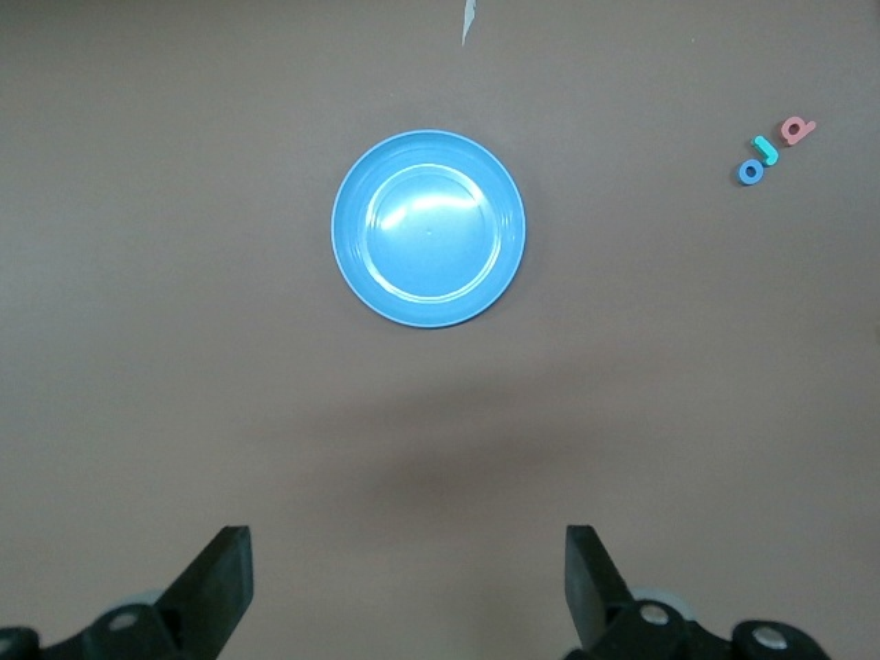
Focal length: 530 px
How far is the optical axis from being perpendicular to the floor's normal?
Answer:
Roughly 84°.
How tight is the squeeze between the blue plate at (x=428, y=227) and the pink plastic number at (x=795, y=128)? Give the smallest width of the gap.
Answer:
Roughly 10.8 inches.
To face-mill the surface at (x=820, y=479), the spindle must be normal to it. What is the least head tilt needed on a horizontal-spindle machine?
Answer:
Roughly 90°.
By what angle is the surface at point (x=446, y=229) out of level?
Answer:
Roughly 1°.
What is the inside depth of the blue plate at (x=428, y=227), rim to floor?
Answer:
Roughly 0.6 inches.
